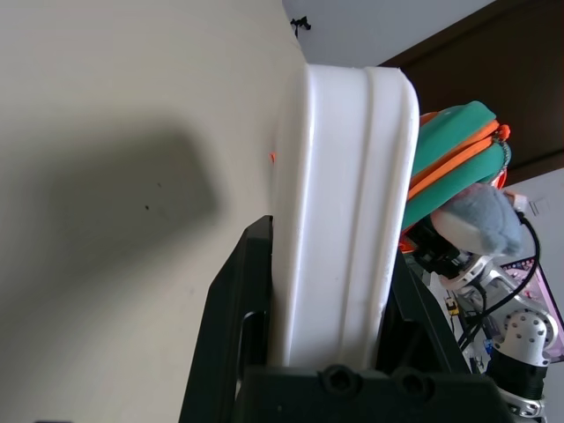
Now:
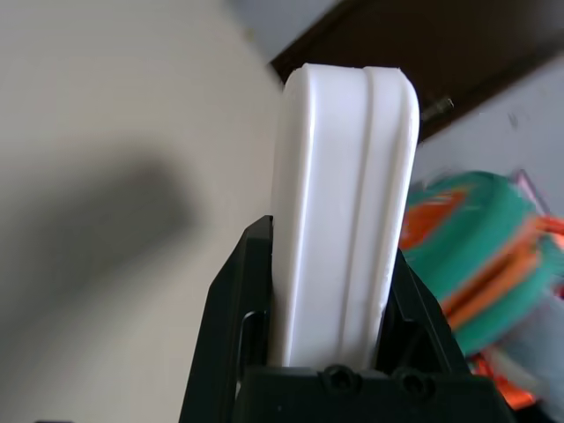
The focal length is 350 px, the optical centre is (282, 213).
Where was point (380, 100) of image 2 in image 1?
moved
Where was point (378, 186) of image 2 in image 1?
moved
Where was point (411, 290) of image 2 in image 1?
on the gripper
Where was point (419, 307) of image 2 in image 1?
on the gripper
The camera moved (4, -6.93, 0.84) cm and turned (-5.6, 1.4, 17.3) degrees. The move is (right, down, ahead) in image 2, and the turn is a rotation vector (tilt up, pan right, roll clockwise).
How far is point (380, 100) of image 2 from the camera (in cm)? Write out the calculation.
Match in image 1: it moved, so can't triangulate
Depth: about 7.3 cm
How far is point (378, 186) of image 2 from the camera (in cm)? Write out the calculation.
Match in image 1: it moved, so can't triangulate
Depth: about 7.7 cm
